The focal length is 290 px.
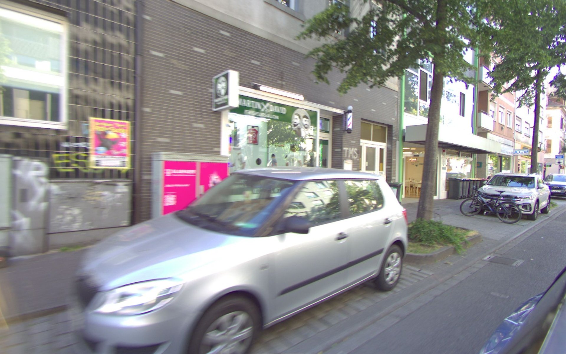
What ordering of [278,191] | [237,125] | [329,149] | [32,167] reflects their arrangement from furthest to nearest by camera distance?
[237,125] > [329,149] > [32,167] > [278,191]

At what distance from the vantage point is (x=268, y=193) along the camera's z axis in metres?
2.91

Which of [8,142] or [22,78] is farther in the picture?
[22,78]

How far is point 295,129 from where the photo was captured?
8.16m

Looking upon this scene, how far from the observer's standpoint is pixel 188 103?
20.2 feet

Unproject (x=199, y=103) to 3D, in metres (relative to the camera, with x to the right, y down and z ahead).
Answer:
(-1.72, -1.46, 6.29)

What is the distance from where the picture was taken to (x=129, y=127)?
212 inches

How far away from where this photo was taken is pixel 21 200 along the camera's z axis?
416 centimetres

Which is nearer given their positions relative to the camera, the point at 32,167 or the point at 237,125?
the point at 32,167

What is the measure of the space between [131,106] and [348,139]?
6.61m

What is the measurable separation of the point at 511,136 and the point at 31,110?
1187 inches

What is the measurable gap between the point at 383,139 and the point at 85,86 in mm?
10443

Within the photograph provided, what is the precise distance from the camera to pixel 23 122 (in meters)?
4.61

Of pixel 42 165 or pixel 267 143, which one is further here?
pixel 267 143

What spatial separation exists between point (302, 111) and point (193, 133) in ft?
11.0

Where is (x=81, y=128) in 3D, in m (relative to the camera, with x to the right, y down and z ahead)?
(-3.32, -0.72, 4.92)

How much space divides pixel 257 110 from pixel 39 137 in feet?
14.2

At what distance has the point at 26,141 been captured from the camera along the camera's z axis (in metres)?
4.46

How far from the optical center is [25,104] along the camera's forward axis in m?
4.67

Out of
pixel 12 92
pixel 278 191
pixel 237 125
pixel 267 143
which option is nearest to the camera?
pixel 278 191

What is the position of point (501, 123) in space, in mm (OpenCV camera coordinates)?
(16811, -3677, 22164)

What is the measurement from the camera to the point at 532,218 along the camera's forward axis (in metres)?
9.91

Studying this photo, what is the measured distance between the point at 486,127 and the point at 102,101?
22.6m
